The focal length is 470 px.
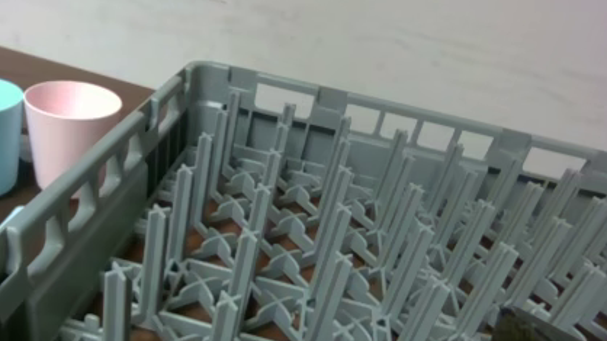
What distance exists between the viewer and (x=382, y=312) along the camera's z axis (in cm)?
33.9

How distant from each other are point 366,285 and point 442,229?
0.110 metres

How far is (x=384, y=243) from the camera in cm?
42.4

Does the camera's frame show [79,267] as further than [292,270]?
No

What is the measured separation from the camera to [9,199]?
36.4 centimetres

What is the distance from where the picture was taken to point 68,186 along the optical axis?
0.802ft

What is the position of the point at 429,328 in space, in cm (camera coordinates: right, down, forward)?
(7.3, 9.4, 28.7)

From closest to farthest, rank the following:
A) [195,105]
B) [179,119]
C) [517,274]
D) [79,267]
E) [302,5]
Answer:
[79,267] < [517,274] < [179,119] < [195,105] < [302,5]

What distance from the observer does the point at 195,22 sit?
0.592 meters

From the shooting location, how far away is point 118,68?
0.642 metres

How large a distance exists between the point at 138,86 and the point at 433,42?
0.385 metres

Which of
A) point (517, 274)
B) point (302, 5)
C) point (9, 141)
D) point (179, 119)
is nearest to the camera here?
point (9, 141)

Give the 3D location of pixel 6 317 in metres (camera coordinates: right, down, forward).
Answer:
(-0.141, 0.070, 0.207)

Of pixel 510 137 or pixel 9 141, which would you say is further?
pixel 510 137

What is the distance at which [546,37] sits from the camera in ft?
1.733

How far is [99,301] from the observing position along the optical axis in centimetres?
29.3

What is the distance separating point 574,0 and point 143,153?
0.455 meters

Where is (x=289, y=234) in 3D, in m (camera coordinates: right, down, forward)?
(-0.013, 0.055, 0.408)

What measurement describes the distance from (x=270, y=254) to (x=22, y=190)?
0.219 m

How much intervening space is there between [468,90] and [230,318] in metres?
0.431

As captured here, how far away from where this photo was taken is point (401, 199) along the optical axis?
402 millimetres

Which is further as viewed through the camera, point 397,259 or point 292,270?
point 397,259

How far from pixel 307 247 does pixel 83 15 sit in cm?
46.8
